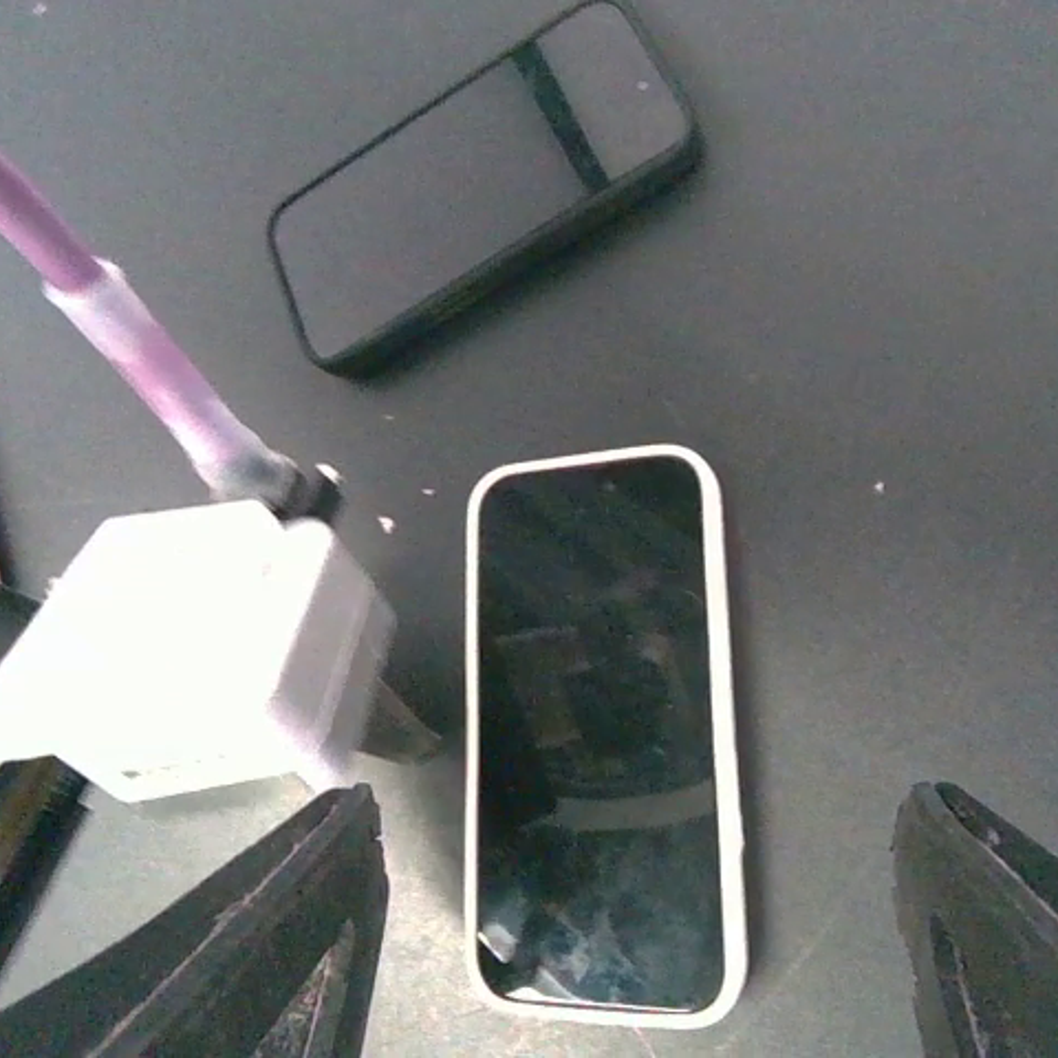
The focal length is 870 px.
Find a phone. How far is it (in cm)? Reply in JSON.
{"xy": [571, 126], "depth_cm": 28.0}
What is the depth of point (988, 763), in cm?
21.3
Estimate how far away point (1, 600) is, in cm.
17.4
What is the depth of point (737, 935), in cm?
22.0
